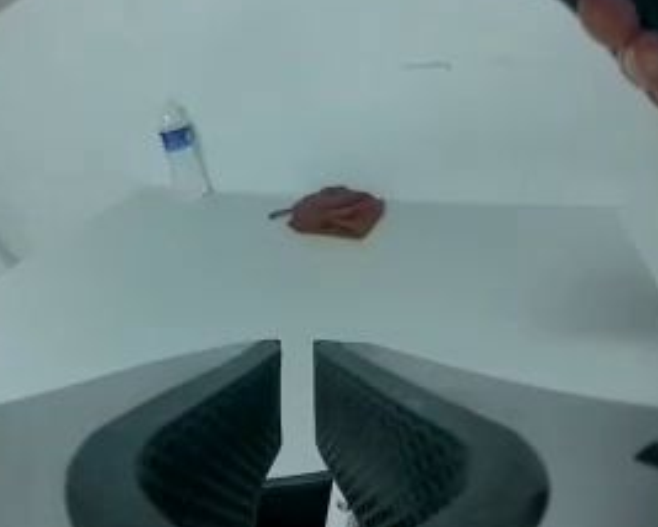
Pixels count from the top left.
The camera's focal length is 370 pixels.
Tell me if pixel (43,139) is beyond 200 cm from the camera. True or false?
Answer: false
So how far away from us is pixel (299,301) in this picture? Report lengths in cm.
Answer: roughly 45.3 cm
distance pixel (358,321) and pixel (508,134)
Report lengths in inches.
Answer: roughly 13.3 in
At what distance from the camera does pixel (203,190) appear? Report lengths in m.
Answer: roughly 0.713 m
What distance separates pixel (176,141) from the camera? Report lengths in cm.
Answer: roughly 63.0 cm
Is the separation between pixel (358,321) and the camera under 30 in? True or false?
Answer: true
